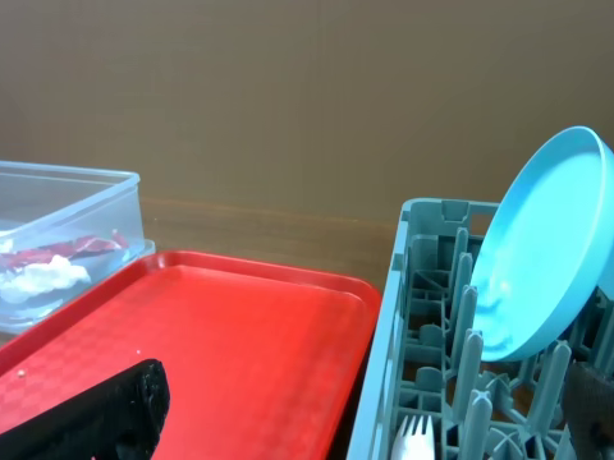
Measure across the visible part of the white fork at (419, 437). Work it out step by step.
True size ~ 2.3 cm
Edge pixels: (395, 437), (434, 437)
Size in the image = 434 - 395 = 39 px
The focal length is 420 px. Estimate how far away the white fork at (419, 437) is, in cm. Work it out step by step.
Distance = focal length * true size / size in the image = 420 * 2.3 / 39 = 24.8 cm
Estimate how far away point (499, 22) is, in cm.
50.5
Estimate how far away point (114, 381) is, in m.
0.078
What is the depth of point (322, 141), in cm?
61.3
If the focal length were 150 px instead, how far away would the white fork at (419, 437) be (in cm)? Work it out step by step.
Distance = focal length * true size / size in the image = 150 * 2.3 / 39 = 8.8 cm
